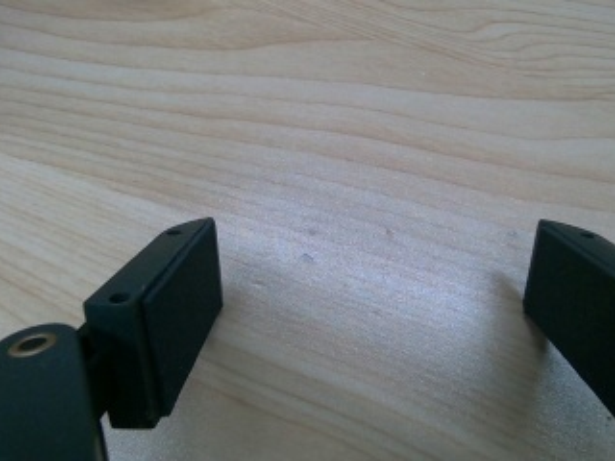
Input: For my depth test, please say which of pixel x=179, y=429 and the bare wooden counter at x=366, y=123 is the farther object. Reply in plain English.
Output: The bare wooden counter at x=366, y=123 lies farther out.
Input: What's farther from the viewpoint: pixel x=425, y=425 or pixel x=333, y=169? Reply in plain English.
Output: Pixel x=333, y=169, by depth.
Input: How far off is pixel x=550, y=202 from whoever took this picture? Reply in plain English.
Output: Roughly 0.110 m from the viewpoint.
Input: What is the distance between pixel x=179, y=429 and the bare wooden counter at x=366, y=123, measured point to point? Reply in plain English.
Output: That's roughly 0.095 m.
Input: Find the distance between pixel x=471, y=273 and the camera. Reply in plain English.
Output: It's roughly 0.102 m from the lens.
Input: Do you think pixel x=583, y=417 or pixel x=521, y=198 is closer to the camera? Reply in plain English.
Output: It looks like pixel x=583, y=417 is nearer.
